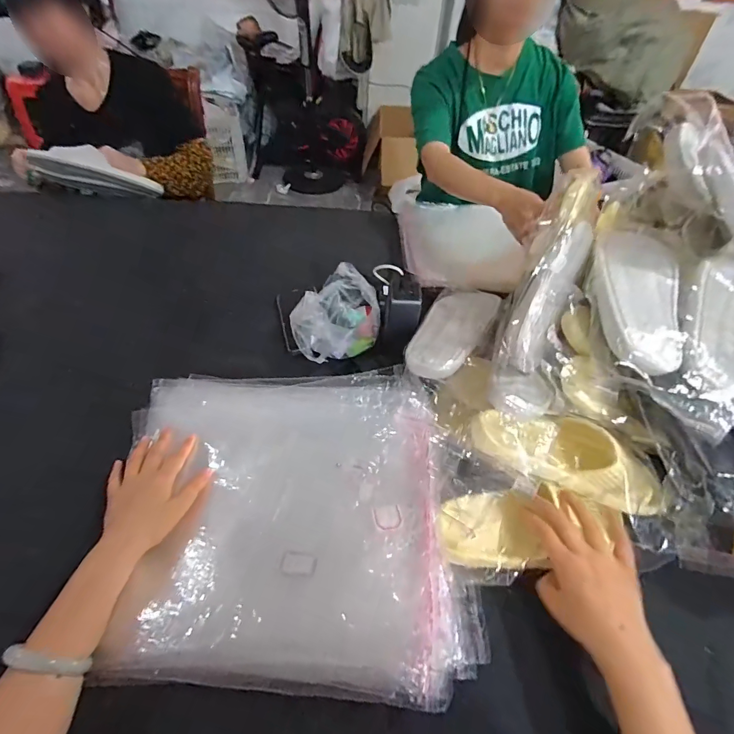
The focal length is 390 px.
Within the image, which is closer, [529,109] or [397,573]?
[397,573]

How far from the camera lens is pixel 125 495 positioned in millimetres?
451

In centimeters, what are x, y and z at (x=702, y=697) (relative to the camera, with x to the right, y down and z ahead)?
(35.2, 34.7, 41.0)

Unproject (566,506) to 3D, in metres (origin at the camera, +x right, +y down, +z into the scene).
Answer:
(0.228, 0.159, 0.446)

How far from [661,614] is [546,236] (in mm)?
515

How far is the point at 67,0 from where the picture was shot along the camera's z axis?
1.043m

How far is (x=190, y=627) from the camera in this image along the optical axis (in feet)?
1.239

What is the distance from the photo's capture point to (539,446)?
43.0cm

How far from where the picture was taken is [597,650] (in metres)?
0.359

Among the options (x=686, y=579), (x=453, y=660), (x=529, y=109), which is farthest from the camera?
(x=529, y=109)

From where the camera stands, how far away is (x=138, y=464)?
48.3 cm

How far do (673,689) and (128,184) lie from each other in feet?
4.733

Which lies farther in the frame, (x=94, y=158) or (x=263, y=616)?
(x=94, y=158)

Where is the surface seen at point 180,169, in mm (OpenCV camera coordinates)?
(-565, -601, 1184)

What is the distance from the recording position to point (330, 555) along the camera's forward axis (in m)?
0.429

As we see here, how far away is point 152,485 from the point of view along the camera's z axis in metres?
0.459

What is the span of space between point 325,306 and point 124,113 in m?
1.170

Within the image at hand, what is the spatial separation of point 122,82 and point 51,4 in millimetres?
214

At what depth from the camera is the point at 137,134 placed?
132.2 centimetres

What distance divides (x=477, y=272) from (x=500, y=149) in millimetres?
445

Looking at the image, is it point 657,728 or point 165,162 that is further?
point 165,162

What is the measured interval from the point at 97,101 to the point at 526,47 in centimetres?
124.9

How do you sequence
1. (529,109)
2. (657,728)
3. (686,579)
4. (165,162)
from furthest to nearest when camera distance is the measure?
(165,162) → (529,109) → (686,579) → (657,728)
